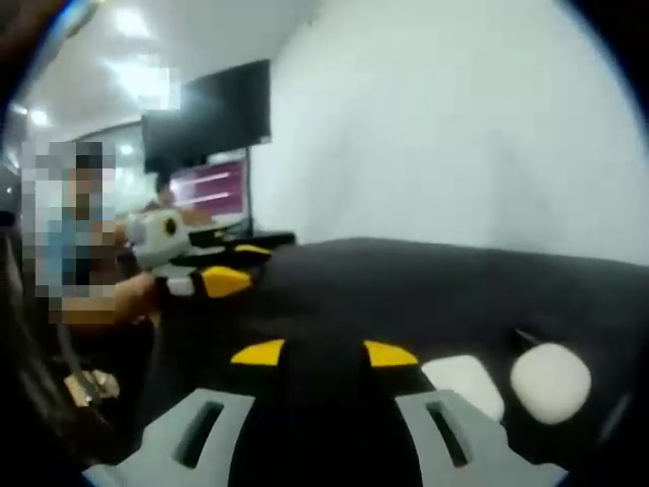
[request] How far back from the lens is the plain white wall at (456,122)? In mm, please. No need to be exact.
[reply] around 465 millimeters
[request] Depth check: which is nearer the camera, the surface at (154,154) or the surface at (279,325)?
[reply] the surface at (279,325)
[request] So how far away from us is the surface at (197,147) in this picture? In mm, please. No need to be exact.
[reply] around 664 millimeters
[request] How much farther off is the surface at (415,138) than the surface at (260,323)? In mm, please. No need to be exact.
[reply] around 393 millimeters
